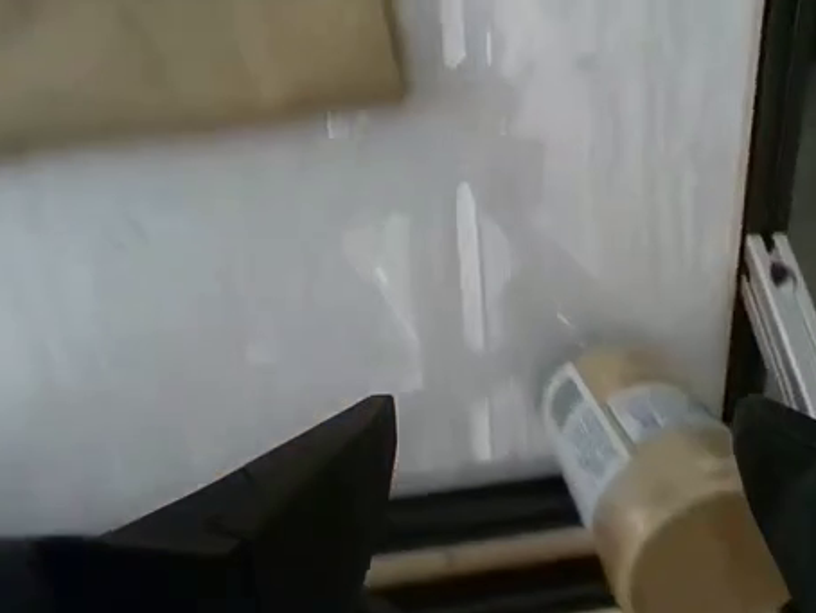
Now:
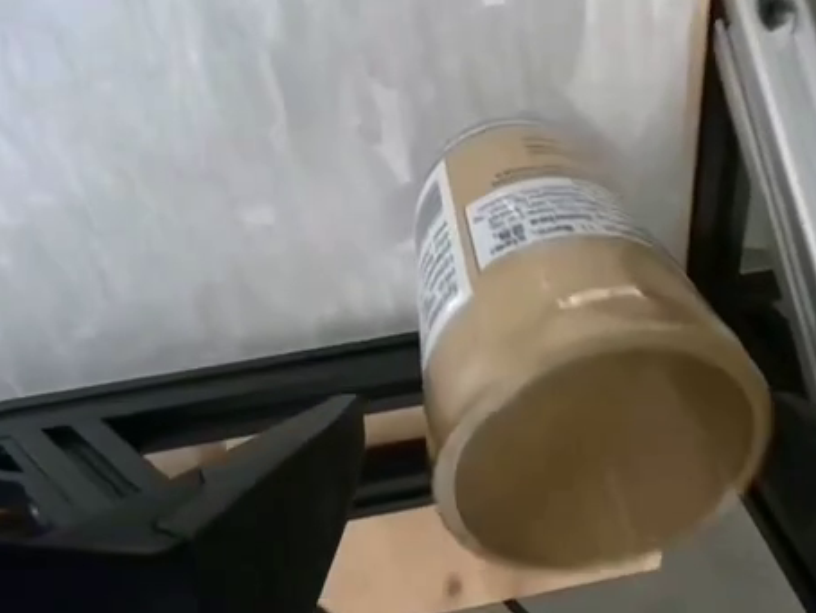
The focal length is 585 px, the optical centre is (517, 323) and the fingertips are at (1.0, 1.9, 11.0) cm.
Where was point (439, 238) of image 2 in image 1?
[587, 418]
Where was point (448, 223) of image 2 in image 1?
[594, 411]
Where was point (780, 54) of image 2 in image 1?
[787, 302]
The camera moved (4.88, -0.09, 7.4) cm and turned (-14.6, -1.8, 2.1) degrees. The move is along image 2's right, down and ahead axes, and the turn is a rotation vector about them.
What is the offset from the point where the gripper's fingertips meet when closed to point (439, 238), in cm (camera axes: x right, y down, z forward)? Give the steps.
Match in image 1: (587, 418)
Lens distortion: small
Corrected for the turn = (587, 418) rotated by (14.6, 1.8, -2.1) degrees = (606, 265)
Parallax in x = 606 - 439 = 167 px
Pixels from centre = 606 - 517 = 89 px
Depth = (focal length * move right - pixels from centre * move ahead) / parallax = (585 * 4.88 - 89 * 7.4) / 167 = (2854.8 - 658.6) / 167 = 2196.2 / 167 = 13.2 cm
Right of the camera = (x - centre x) * depth / focal length = (439 - 517) * 13.2 / 585 = -1.8 cm
Down from the camera = (y - centre y) * depth / focal length = (238 - 323) * 13.2 / 585 = -1.9 cm
Offset = (right, down, depth) - fingertips = (-1.8, -1.9, 13.2) - (1.0, 1.9, 11.0) = (-2.8, -3.8, 2.2) cm
Between the fingers? no
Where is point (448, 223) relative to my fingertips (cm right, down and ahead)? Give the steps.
Match in image 1: (594, 411)
Lens distortion: small
Corrected for the turn = (594, 411) rotated by (14.6, 1.8, -2.1) degrees = (613, 258)
Parallax in x = 613 - 448 = 165 px
Pixels from centre = 613 - 517 = 96 px
Depth = (focal length * move right - pixels from centre * move ahead) / parallax = (585 * 4.88 - 96 * 7.4) / 165 = (2854.8 - 710.4) / 165 = 2144.4 / 165 = 13.0 cm
Right of the camera = (x - centre x) * depth / focal length = (448 - 517) * 13.0 / 585 = -1.5 cm
Down from the camera = (y - centre y) * depth / focal length = (223 - 323) * 13.0 / 585 = -2.2 cm
Offset = (right, down, depth) - fingertips = (-1.5, -2.2, 13.0) - (1.0, 1.9, 11.0) = (-2.5, -4.1, 2.0) cm
Between the fingers? no
